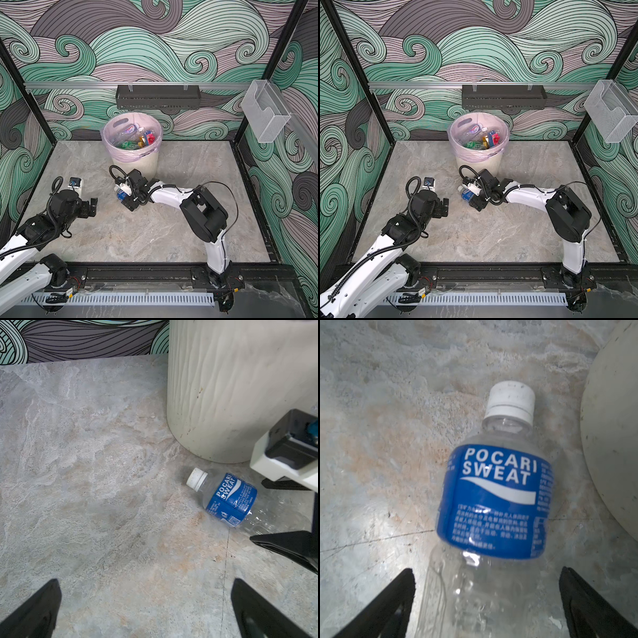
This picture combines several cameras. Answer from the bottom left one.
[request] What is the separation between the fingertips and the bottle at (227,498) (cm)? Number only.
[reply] 18.2
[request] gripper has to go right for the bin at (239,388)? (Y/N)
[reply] Y.
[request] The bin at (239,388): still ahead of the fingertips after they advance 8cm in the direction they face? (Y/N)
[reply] Y.
